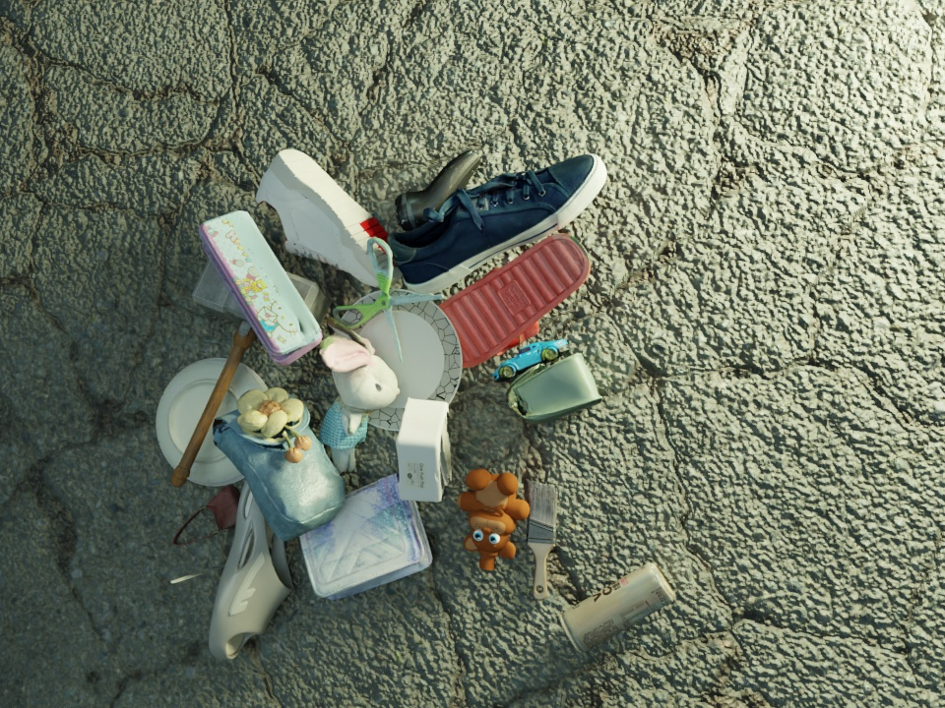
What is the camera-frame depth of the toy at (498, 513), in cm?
115.2
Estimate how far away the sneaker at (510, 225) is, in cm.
113.7
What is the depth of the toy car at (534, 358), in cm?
116.4
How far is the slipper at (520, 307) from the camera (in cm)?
117.0
